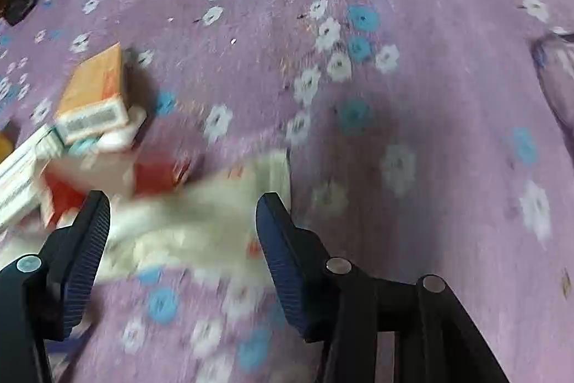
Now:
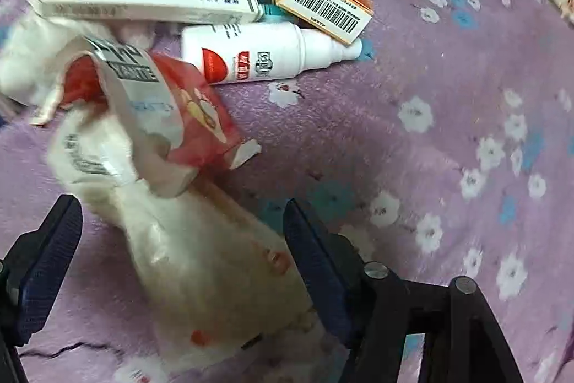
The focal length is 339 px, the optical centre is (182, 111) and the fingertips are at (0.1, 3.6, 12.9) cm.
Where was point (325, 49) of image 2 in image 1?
[118, 140]
